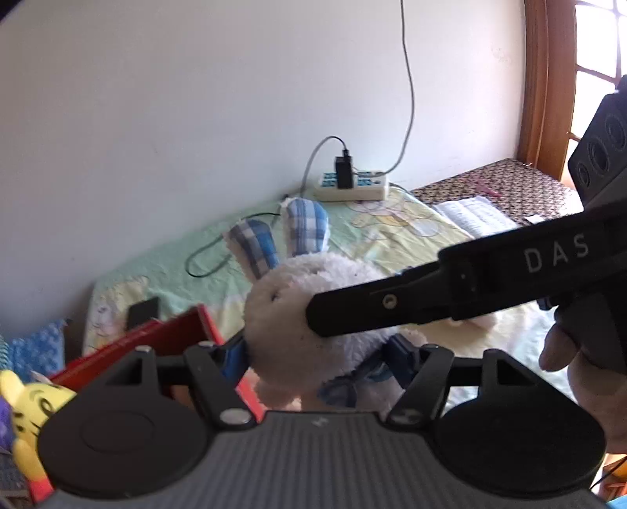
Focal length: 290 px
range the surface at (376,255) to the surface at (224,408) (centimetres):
45
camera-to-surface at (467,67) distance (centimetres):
73
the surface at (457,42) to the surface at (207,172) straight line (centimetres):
84
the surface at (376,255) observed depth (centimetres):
50
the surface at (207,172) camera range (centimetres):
58
